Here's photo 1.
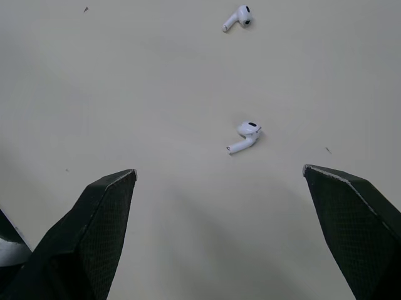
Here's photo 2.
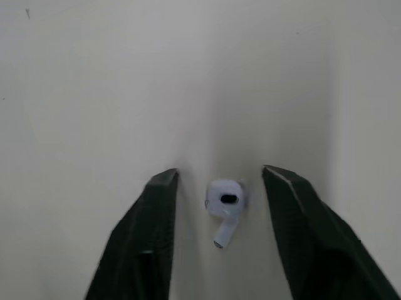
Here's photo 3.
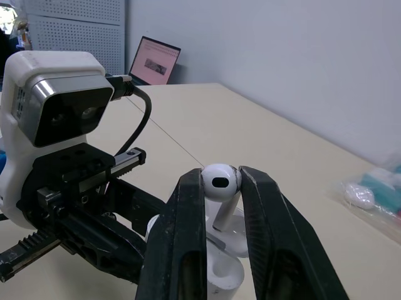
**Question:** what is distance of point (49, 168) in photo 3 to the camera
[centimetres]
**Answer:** 13cm.

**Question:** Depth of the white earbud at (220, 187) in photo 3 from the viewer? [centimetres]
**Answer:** 9cm.

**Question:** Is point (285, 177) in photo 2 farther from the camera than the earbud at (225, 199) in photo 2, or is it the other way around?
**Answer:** The earbud at (225, 199) in photo 2.

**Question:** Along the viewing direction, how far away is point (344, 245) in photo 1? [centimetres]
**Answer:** 8cm.

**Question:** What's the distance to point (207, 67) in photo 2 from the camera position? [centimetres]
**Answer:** 9cm.

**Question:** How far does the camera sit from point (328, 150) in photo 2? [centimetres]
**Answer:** 10cm.

